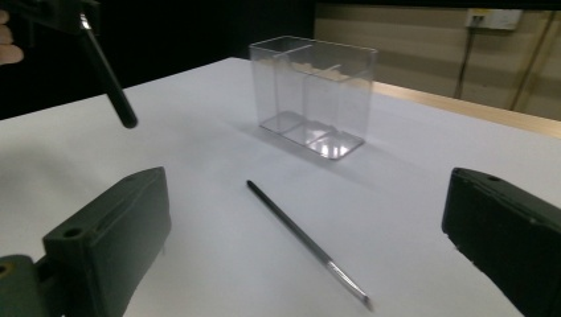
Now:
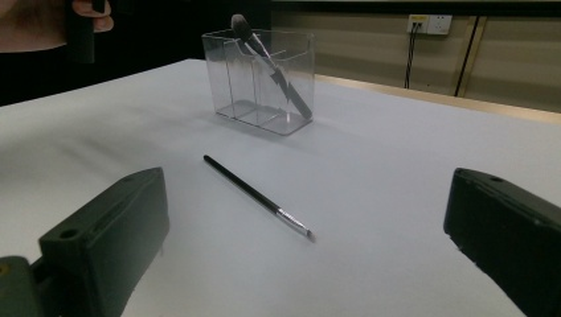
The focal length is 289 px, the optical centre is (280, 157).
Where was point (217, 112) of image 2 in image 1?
[261, 125]
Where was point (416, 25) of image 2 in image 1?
[476, 19]
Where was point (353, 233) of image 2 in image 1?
[419, 304]
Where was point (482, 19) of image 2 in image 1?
[558, 13]
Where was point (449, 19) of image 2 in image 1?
[518, 12]
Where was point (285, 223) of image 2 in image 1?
[337, 280]
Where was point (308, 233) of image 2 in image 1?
[366, 299]
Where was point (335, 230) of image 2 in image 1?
[396, 297]
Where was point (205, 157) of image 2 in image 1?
[248, 183]
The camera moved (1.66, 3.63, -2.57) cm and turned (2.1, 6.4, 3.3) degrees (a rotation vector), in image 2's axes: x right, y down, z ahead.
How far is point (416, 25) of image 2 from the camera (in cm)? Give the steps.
Match in image 1: (476, 19)
Lens distortion: small
Corrected for the turn = (476, 19) rotated by (-2.1, -6.4, -3.3) degrees = (422, 31)
Shift in x = 422 - 416 = 6 px, too small to triangulate
Depth by eye ≈ 126.8 cm
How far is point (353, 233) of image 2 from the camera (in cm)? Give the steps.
Match in image 1: (419, 304)
Lens distortion: small
Corrected for the turn = (419, 304) rotated by (-2.1, -6.4, -3.3) degrees = (391, 303)
Shift in y = 303 - 233 = 70 px
Pixels from centre = 303 - 157 = 146 px
Depth = (focal length · move down - pixels from centre · move ahead) / shift = (289 · 3.63 - 146 · (-2.57)) / 70 = (1049.07 - (-375.22)) / 70 = 1424.29 / 70 = 20.3 cm
